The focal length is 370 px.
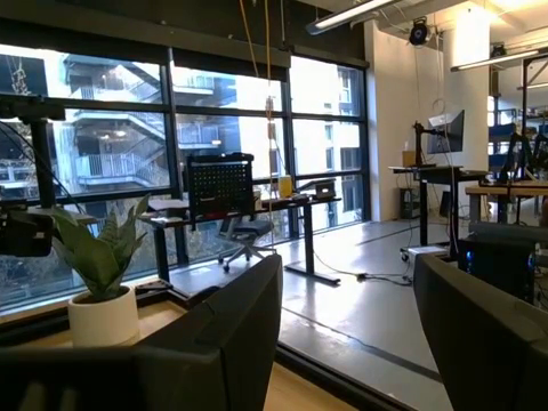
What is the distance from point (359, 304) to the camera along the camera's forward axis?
2.812 meters

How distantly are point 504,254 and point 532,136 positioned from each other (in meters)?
1.092

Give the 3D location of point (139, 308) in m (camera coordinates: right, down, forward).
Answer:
(-0.259, 0.203, 0.758)

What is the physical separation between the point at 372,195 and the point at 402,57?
199.2cm

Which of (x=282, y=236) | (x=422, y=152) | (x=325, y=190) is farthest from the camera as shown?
(x=282, y=236)

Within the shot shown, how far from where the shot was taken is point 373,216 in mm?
5266

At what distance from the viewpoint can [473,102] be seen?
15.039ft

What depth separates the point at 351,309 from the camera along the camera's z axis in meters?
2.735

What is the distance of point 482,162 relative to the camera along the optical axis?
4.287 meters

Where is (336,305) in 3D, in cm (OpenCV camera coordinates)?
(49.3, 78.1, 285.9)

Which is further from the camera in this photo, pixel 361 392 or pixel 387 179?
pixel 387 179

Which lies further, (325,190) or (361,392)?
(325,190)

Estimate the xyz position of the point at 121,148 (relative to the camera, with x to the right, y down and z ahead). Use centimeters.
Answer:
(-139.1, -52.2, 360.0)

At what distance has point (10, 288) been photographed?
3208 mm

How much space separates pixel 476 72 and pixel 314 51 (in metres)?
2.129

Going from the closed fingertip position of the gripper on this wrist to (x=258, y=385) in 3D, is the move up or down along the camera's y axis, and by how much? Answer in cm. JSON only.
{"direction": "down", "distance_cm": 2.1}

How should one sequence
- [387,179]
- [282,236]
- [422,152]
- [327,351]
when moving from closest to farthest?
[327,351] → [422,152] → [282,236] → [387,179]

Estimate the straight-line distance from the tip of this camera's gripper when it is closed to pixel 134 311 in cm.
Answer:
62.2

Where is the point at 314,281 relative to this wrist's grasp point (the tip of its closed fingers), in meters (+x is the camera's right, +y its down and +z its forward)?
(0.363, 0.688, 3.325)

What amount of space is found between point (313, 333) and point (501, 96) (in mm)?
4226

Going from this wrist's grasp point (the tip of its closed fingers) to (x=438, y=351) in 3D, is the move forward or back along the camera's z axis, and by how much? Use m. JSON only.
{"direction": "back", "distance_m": 0.022}

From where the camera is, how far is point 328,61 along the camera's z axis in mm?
4617

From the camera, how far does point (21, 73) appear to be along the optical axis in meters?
3.148

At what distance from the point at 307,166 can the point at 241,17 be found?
72.33 inches

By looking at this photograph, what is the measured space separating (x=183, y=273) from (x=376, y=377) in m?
2.179

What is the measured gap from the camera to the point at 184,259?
12.194 ft

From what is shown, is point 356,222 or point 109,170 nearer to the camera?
point 109,170
